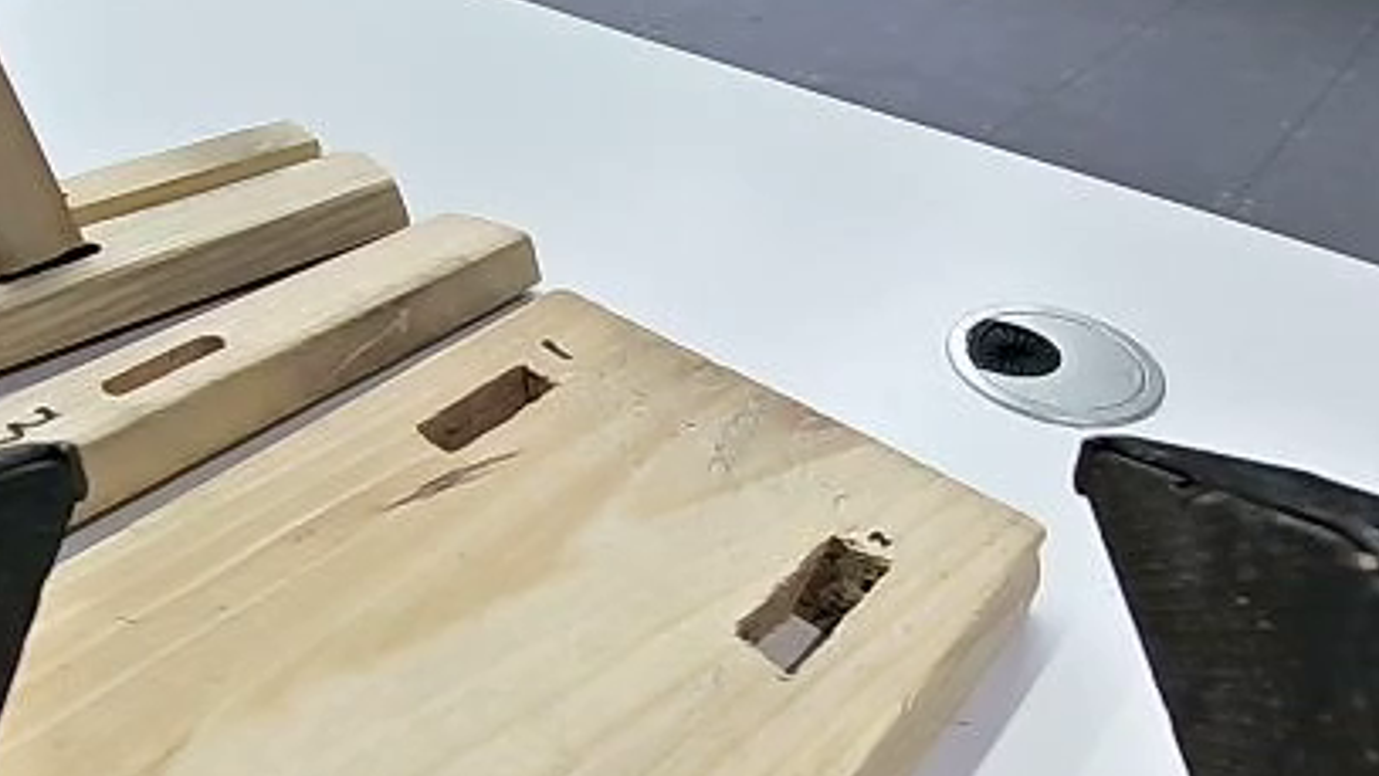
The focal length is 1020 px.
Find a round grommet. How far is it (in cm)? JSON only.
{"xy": [1048, 364], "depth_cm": 29.3}
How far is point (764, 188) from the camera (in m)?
0.380
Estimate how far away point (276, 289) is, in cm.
28.8
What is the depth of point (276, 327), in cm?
27.1
